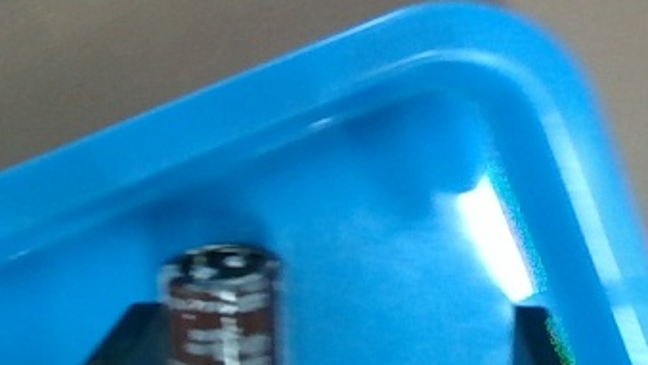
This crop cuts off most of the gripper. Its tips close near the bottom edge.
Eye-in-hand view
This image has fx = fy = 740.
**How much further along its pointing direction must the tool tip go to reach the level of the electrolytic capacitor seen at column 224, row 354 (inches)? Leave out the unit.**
0.2

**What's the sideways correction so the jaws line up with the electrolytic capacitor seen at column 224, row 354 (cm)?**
2.7 left

